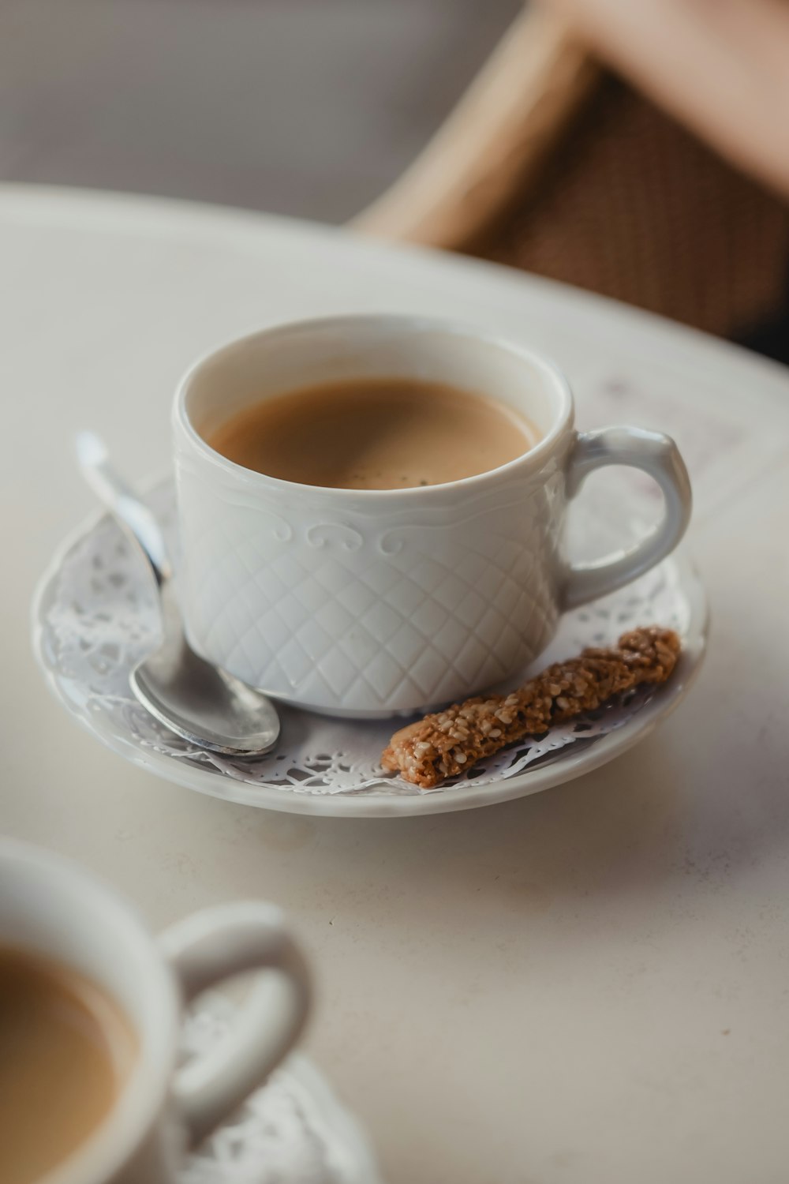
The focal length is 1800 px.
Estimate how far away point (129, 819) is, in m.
0.385
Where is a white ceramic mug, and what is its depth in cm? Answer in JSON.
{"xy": [394, 547], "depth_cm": 37.9}
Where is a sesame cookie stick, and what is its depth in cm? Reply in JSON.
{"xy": [528, 706], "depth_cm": 38.7}
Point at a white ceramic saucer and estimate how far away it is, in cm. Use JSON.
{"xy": [345, 751], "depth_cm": 39.4}
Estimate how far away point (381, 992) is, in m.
0.351
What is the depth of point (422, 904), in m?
0.367
